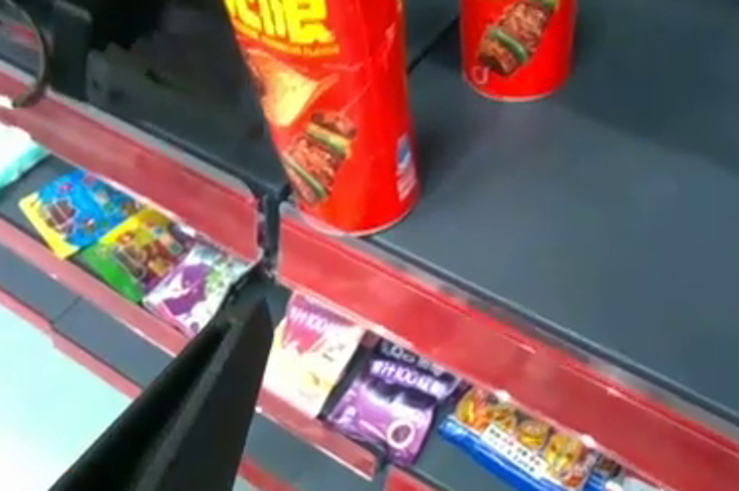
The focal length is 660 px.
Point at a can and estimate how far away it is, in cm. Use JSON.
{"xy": [318, 28], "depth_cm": 23.4}
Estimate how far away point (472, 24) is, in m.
0.360
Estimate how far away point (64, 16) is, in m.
0.361
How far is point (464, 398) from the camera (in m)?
0.709
